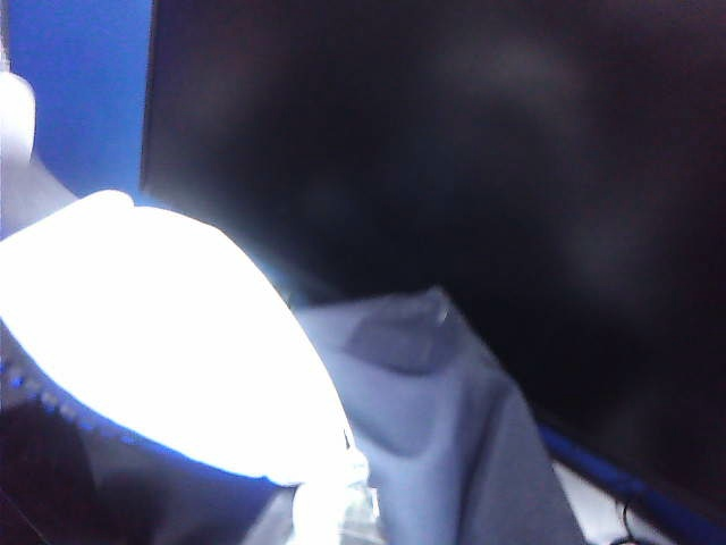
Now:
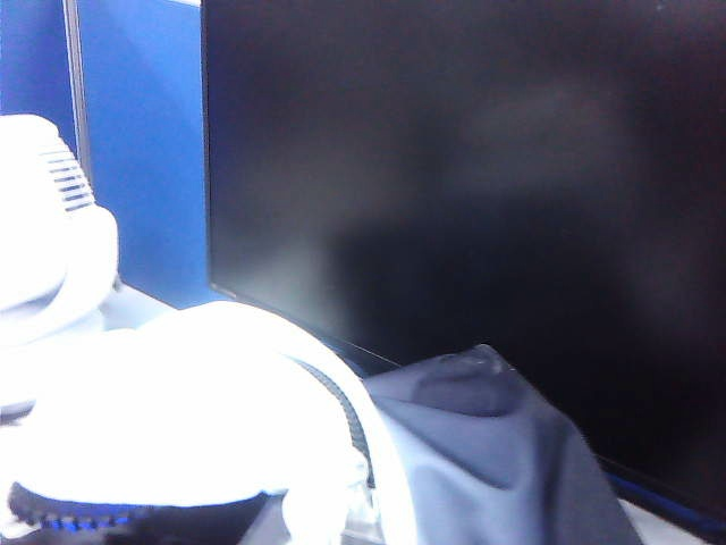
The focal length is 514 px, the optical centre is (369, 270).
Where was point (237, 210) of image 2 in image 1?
[176, 102]
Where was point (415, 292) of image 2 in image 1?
[374, 222]
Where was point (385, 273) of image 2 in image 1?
[342, 196]
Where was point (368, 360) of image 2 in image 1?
[310, 291]
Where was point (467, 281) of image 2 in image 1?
[434, 215]
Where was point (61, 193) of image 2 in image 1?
out of view
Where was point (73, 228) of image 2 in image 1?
out of view
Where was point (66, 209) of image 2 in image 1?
out of view
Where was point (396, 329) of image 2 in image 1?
[346, 261]
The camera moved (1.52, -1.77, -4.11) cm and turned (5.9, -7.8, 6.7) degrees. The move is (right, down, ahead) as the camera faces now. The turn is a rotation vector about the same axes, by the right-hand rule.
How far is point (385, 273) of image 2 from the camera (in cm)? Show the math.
Match in image 1: (342, 196)
Lens distortion: small
With the camera's turn undone = (342, 196) rotated by (-5.9, 7.8, -6.7) degrees = (407, 249)
Parallax in y = 249 − 273 = -24 px
Pixels from centre = 249 − 270 = -21 px
Depth = (focal length × move down − pixels from centre × move ahead) / parallax = (514 × (-1.77) − (-21) × (-4.11)) / (-24) = (-909.78 − 86.31) / (-24) = -996.09 / (-24) = 41.5 cm
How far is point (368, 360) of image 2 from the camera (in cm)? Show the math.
Match in image 1: (310, 291)
Lens distortion: small
With the camera's turn undone = (310, 291) rotated by (-5.9, 7.8, -6.7) degrees = (386, 347)
Parallax in x = 386 − 368 = 18 px
Pixels from centre = 386 − 369 = 17 px
Depth = (focal length × move right − pixels from centre × move ahead) / parallax = (514 × 1.52 − 17 × (-4.11)) / 18 = (781.28 − (-69.87)) / 18 = 851.15 / 18 = 47.3 cm
